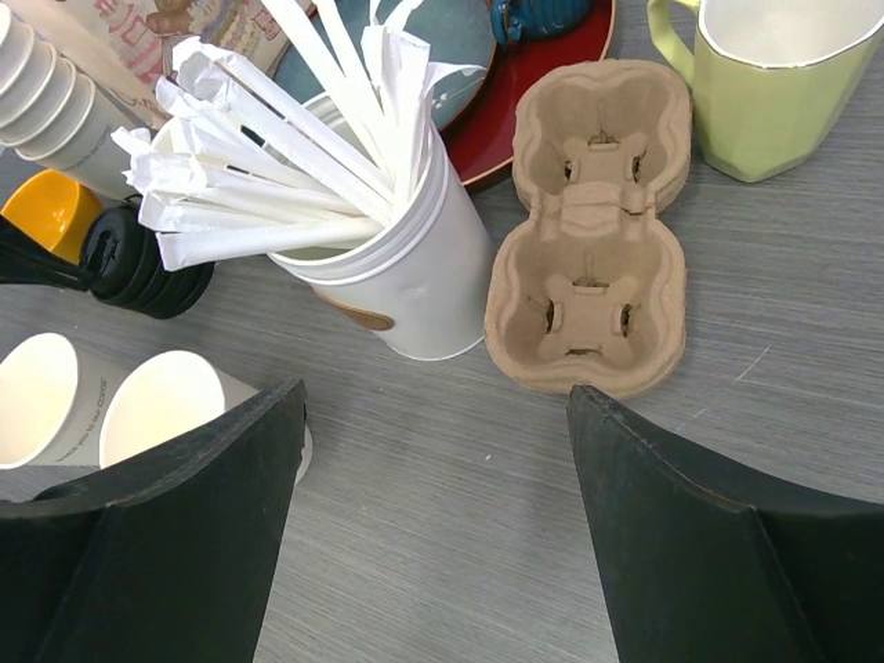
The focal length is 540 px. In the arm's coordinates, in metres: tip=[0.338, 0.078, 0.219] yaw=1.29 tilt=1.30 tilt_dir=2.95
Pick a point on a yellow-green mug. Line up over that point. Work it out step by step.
Yellow-green mug: pixel (775, 68)
Where the gripper would land: (548, 487)
Offset right in the image: about 0.136 m
Offset up in the image: about 0.170 m
Image right, in the arm's axes = (cos(yaw), sin(yaw)) = (cos(1.29), sin(1.29)) = (0.277, 0.961)
Image up, in the arm's axes = (-sin(yaw), cos(yaw)) = (-0.961, 0.277)
Move = offset right * image right + offset up * image up = 0.136 * (0.277, 0.961) + 0.170 * (-0.961, 0.277) = (-0.126, 0.178) m
Target = tip + move = (0.338, 0.078) + (-0.126, 0.178) = (0.212, 0.256) m
Distance to move = sqrt((-0.126)^2 + 0.178^2) = 0.218 m
Lined up already (within 0.02 m)? 0.218 >= 0.02, so no
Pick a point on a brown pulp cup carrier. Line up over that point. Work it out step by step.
Brown pulp cup carrier: pixel (587, 276)
Where the gripper would land: (548, 487)
Offset right in the image: about 0.037 m
Offset up in the image: about 0.121 m
Image right, in the arm's axes = (cos(yaw), sin(yaw)) = (cos(1.29), sin(1.29)) = (0.277, 0.961)
Image up, in the arm's axes = (-sin(yaw), cos(yaw)) = (-0.961, 0.277)
Move = offset right * image right + offset up * image up = 0.037 * (0.277, 0.961) + 0.121 * (-0.961, 0.277) = (-0.106, 0.069) m
Target = tip + move = (0.338, 0.078) + (-0.106, 0.069) = (0.232, 0.147) m
Distance to move = sqrt((-0.106)^2 + 0.069^2) = 0.126 m
Lined up already (within 0.02 m)? 0.126 >= 0.02, so no
